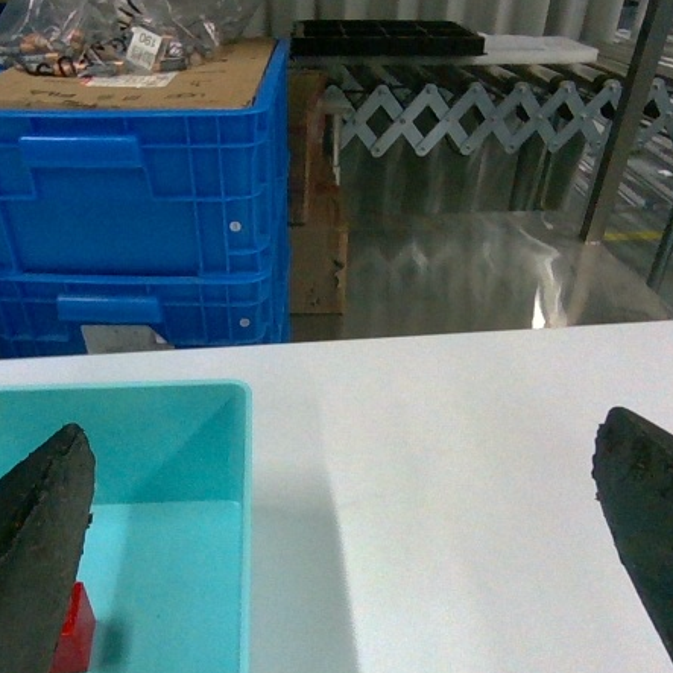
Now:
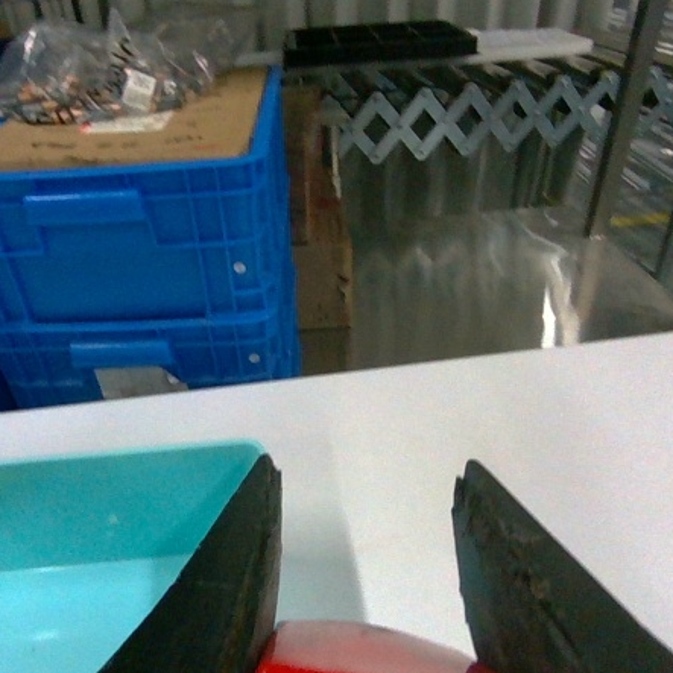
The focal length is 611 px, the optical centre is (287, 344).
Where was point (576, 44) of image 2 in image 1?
[581, 53]
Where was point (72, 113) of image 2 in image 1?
[74, 66]
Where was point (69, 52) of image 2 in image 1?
[74, 4]
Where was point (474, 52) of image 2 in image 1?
[481, 53]
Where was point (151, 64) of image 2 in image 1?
[157, 23]
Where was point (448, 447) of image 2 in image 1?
[440, 414]
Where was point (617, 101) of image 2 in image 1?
[619, 109]
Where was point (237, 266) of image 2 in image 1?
[233, 225]
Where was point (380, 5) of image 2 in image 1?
[390, 3]
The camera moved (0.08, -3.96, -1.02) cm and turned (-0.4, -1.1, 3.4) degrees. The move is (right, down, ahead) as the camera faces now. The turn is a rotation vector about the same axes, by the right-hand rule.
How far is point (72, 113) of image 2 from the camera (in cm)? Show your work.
In image 1: (74, 66)
Lens distortion: small
Without the rotation = (74, 66) rotated by (0.4, 1.1, -3.4) degrees = (70, 75)
Shift in y = 75 - 113 = -38 px
Pixels from centre = 75 - 344 = -269 px
Depth = (focal length * move down - pixels from centre * move ahead) / shift = (611 * (-3.96) - (-269) * (-1.02)) / (-38) = (-2419.56 - 274.38) / (-38) = -2693.94 / (-38) = 70.9 cm
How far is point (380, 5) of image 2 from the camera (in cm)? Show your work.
In image 1: (390, 3)
Lens distortion: small
Without the rotation = (390, 3) rotated by (0.4, 1.1, -3.4) degrees = (382, -10)
Shift in y = -10 - 5 = -15 px
Pixels from centre = -10 - 344 = -354 px
Depth = (focal length * move down - pixels from centre * move ahead) / shift = (611 * (-3.96) - (-354) * (-1.02)) / (-15) = (-2419.56 - 361.08) / (-15) = -2780.64 / (-15) = 185.4 cm
